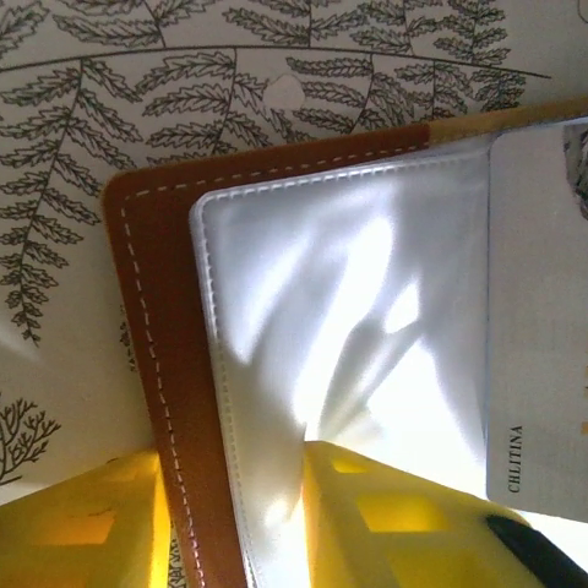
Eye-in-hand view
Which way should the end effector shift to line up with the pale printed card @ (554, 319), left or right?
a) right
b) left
a

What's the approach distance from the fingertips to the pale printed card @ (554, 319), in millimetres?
15 mm

